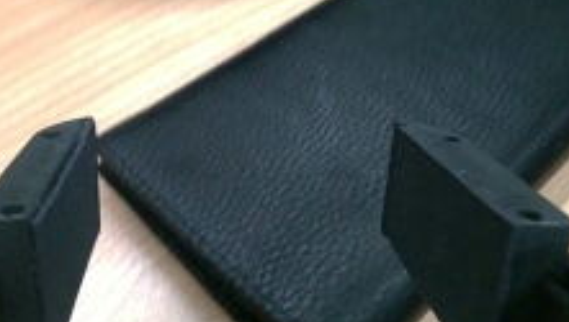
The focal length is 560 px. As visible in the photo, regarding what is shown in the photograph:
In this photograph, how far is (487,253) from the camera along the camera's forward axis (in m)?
0.078

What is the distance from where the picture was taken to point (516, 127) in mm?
175

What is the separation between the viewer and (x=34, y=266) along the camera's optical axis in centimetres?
6.7

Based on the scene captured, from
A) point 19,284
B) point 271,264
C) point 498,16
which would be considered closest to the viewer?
point 19,284

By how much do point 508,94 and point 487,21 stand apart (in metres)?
0.036

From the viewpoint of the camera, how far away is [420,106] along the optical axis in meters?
0.177

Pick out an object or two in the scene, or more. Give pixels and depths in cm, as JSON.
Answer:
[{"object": "wallet", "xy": [364, 168], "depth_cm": 16.0}]

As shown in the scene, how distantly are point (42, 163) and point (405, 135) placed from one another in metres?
0.059

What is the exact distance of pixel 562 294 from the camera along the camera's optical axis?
7.5cm

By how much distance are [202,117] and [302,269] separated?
56 millimetres

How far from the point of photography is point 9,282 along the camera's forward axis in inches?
2.65

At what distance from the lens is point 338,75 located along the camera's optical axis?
184mm

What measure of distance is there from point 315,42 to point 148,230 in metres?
0.086

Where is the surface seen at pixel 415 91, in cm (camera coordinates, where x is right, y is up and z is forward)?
(4.0, 2.2, 18.2)

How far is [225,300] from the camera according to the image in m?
0.138

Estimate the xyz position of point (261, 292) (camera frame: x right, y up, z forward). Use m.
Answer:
(-0.006, -0.030, 0.133)

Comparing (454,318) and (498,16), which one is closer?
(454,318)

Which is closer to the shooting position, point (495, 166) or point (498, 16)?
point (495, 166)
